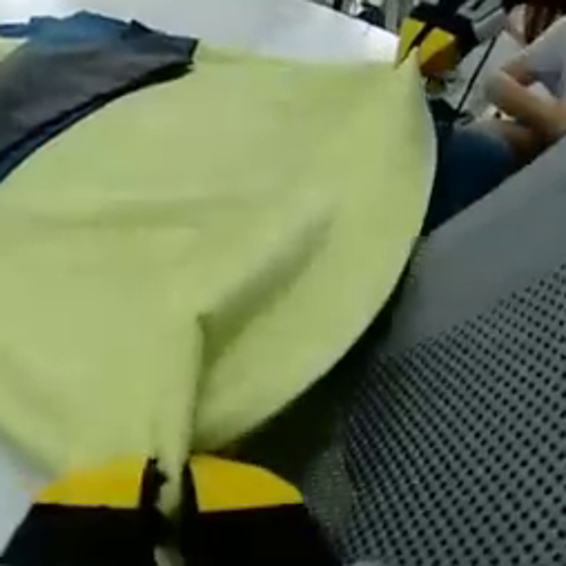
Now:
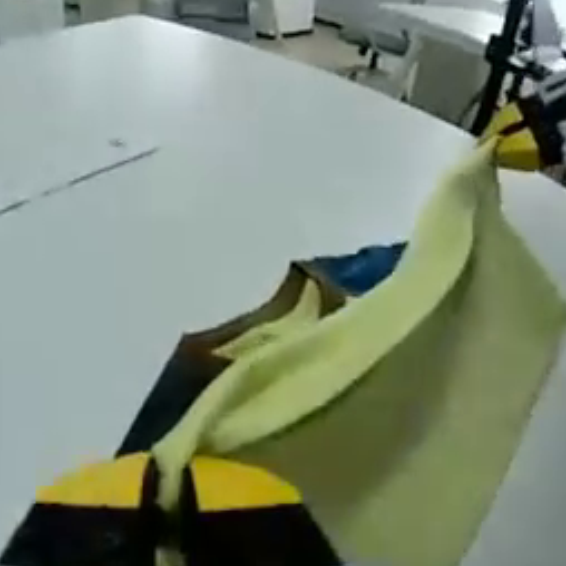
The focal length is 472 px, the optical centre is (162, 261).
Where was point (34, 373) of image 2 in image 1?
out of view
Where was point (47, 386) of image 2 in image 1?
out of view
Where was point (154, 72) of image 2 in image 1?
out of view
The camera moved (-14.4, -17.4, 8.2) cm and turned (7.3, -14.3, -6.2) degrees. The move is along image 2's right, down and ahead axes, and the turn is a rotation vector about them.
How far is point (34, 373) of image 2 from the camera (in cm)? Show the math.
In image 1: out of view, so can't triangulate
Depth ≈ 27.9 cm
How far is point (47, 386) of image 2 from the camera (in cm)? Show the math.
In image 1: out of view, so can't triangulate
Depth ≈ 27.3 cm
